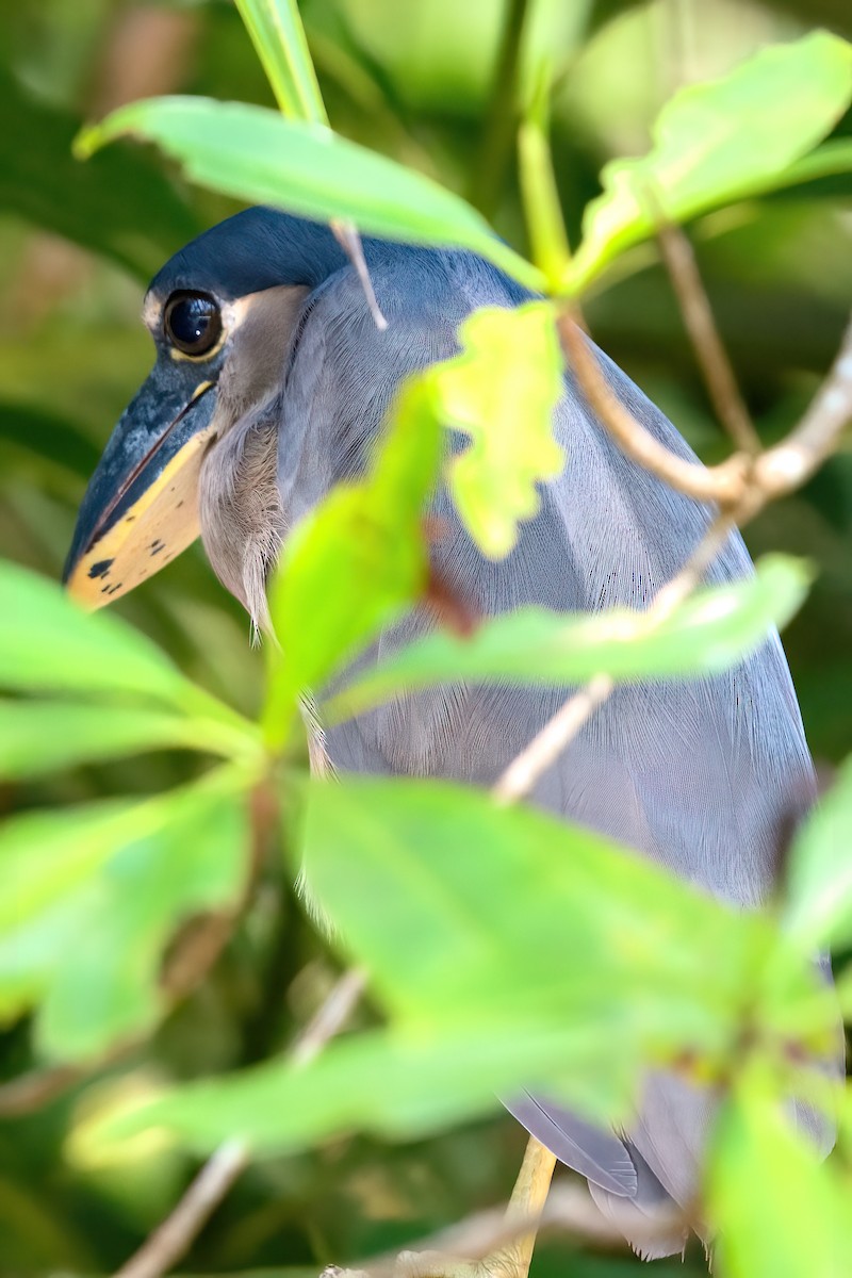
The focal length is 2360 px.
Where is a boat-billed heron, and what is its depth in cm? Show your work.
Location: (588, 545)
Opposite edges: (197, 239), (802, 1120)
Apparent span = √((802 − 197)² + (1120 − 239)²) = 1069 px
Real span ≈ 26.0 cm
Depth = focal length × real span / apparent span = 2360 × 26.0 / 1069 = 57.4 cm
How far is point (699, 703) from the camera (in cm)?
54.2
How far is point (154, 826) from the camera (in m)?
0.282
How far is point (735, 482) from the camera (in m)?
0.316
